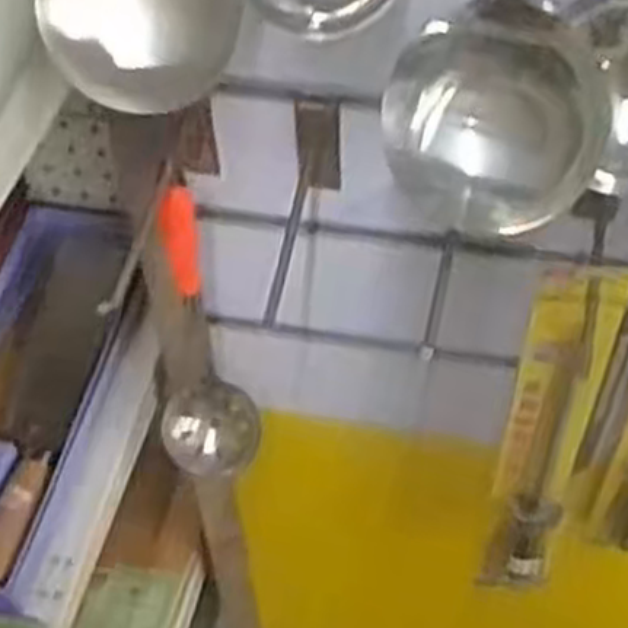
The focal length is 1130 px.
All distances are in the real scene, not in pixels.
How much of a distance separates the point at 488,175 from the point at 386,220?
0.190m

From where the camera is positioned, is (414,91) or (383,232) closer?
(414,91)

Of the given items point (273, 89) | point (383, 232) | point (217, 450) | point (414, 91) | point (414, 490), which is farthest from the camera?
point (414, 490)

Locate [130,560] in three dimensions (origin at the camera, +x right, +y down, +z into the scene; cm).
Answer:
(-18.0, 24.1, 108.6)

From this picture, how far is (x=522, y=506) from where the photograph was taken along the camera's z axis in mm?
708

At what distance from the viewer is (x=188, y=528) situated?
109.2 centimetres

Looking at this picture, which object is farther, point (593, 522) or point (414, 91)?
point (593, 522)

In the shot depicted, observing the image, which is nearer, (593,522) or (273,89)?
(273,89)

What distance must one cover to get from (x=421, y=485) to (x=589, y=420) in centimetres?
77.8

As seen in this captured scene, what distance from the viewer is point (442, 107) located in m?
0.495

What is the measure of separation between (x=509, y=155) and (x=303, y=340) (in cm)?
32.4

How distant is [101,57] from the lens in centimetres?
53.5

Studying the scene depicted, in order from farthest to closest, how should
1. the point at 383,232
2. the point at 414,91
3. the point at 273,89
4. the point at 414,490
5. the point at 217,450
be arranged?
the point at 414,490 → the point at 217,450 → the point at 383,232 → the point at 273,89 → the point at 414,91

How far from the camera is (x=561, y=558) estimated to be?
136.6 centimetres

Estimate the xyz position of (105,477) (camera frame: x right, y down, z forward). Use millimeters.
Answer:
(-151, 118, 810)

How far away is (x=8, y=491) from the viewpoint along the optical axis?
0.759m

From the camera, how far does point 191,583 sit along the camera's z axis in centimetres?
109.4

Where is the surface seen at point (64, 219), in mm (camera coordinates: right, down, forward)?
(-204, -77, 930)

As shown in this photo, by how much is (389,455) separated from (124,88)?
37.10 inches

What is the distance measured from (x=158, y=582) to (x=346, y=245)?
50.8 centimetres

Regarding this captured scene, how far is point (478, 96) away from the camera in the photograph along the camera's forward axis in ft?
1.577

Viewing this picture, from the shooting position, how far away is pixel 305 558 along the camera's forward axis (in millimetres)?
1444

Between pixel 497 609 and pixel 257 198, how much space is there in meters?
0.863
